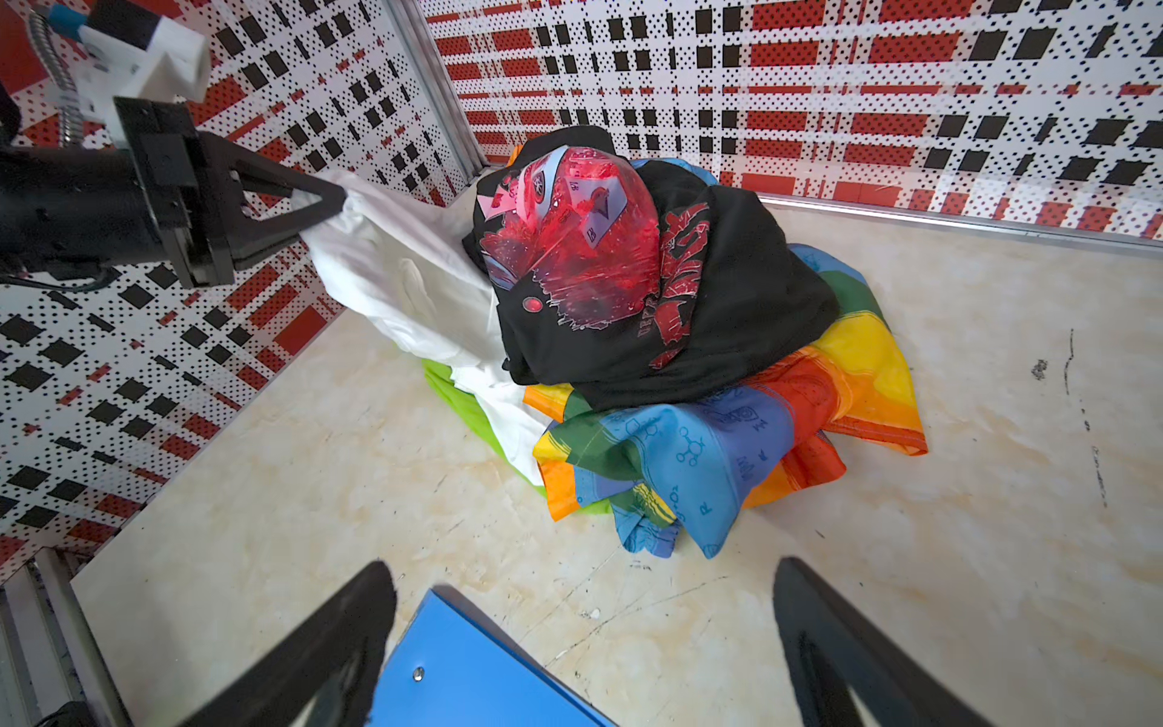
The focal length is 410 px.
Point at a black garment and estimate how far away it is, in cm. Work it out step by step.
Location: (757, 306)
Edges: (566, 382), (773, 217)
Span in pixels = sqrt((773 - 566)^2 + (382 - 217)^2) = 265 px
True span ≈ 16.7 cm
Depth = focal length * true span / span in pixels = 410 * 16.7 / 265 = 25.8 cm
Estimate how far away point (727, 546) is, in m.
0.30
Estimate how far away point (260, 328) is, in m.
0.57
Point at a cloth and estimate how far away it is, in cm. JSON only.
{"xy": [680, 463], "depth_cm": 23.7}
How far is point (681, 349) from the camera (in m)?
0.26
